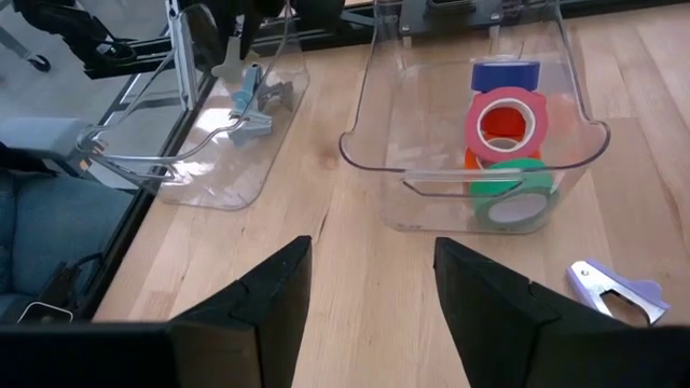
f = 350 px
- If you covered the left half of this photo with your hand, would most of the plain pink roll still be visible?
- yes
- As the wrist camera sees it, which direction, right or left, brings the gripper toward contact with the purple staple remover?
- right
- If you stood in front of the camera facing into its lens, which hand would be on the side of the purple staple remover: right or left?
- left
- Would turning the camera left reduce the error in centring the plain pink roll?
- no
